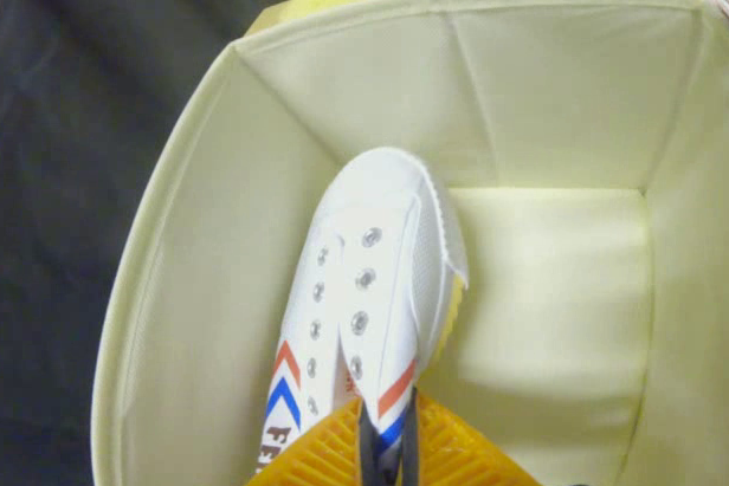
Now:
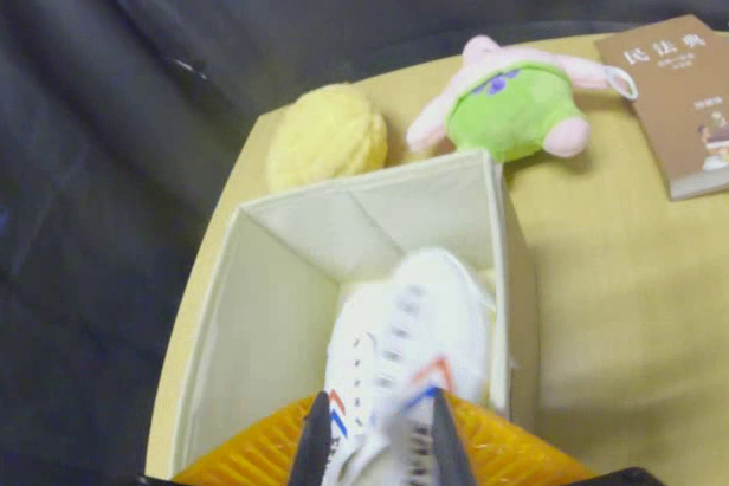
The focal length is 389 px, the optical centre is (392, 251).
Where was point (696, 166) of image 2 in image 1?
out of view
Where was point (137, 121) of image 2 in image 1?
[123, 17]
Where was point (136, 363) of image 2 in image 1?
[100, 297]
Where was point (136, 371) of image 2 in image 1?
[100, 307]
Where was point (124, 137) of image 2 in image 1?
[106, 35]
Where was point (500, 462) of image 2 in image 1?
on the gripper
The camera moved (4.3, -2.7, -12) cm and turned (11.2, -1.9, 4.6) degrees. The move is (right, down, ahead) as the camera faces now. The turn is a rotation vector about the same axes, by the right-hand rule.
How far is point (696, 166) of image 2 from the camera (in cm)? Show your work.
Same point in image 1: out of view, so can't triangulate
Estimated depth ~ 25.6 cm
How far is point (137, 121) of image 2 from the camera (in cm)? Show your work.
Same point in image 1: (123, 17)
Lens distortion: too large to triangulate
Estimated depth ~ 65.3 cm
